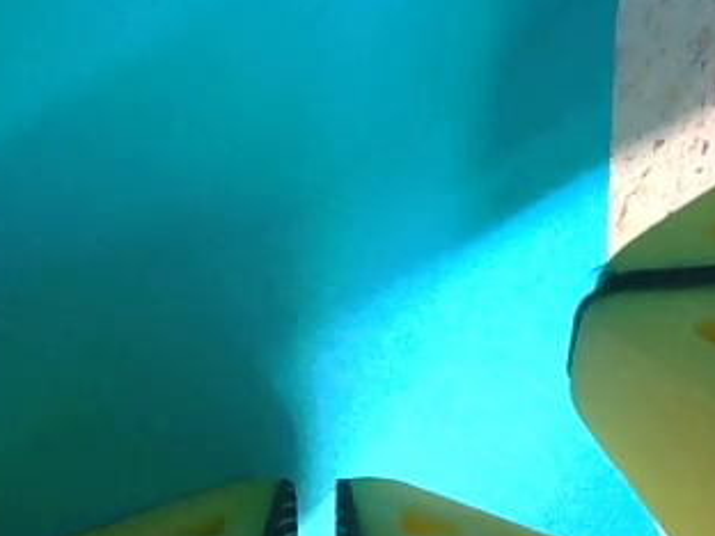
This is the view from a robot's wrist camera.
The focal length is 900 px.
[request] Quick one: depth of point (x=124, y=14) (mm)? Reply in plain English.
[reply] Around 60 millimetres.
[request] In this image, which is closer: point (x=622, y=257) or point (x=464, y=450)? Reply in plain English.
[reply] Point (x=622, y=257) is closer to the camera.
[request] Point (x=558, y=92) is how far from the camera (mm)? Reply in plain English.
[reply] Maybe 98 millimetres.
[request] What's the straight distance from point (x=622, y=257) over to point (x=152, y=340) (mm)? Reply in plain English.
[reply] Straight line: 44 millimetres.
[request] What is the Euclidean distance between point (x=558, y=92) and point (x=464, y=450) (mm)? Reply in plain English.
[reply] 45 millimetres or so.
